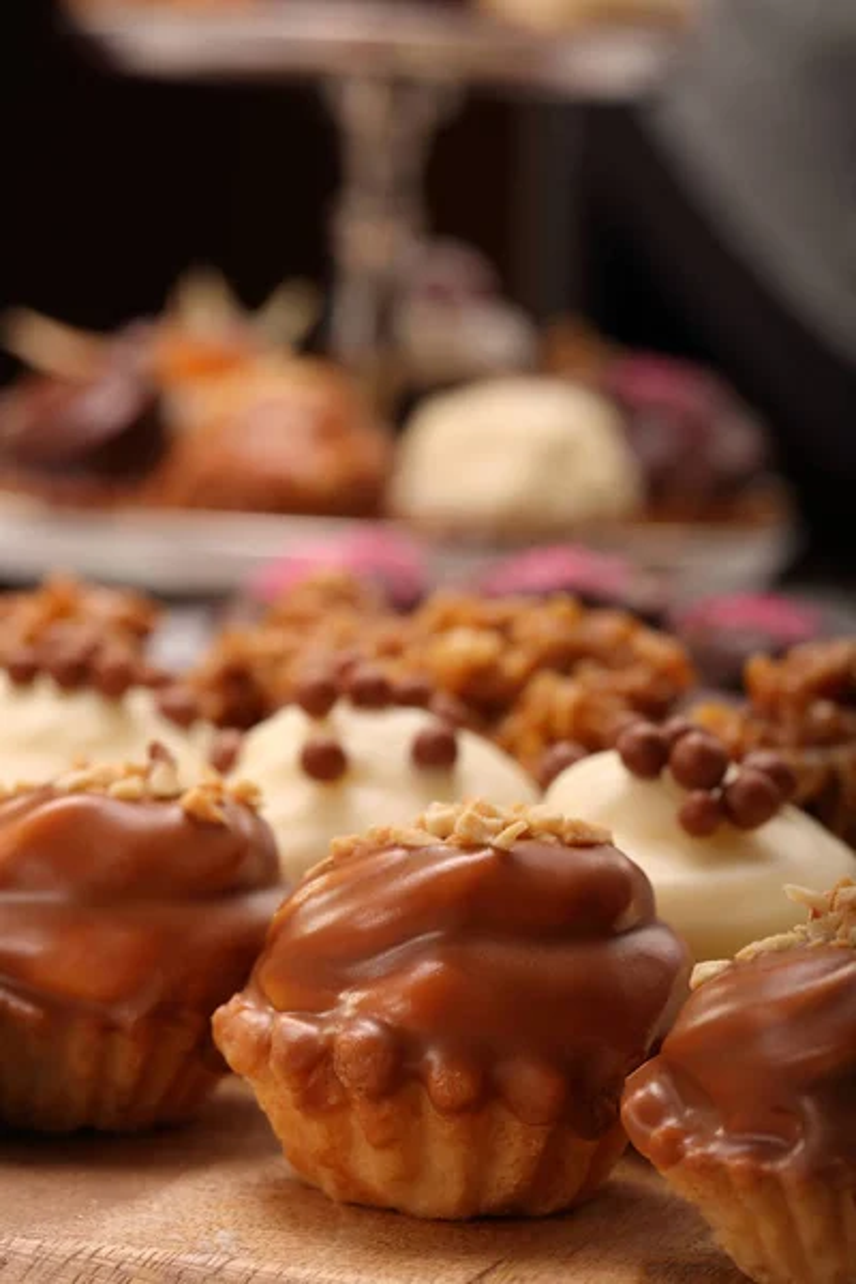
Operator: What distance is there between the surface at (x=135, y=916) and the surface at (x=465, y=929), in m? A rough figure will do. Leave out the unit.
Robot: 0.05
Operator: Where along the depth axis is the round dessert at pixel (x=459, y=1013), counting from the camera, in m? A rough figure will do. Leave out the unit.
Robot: 0.42
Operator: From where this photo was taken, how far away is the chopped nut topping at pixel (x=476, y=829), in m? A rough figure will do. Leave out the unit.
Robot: 0.44
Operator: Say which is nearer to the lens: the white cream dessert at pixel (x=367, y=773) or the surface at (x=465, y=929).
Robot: surface at (x=465, y=929)
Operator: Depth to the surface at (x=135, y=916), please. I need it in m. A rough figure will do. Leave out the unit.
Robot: 0.46
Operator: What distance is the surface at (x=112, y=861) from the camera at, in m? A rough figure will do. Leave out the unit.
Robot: 0.46
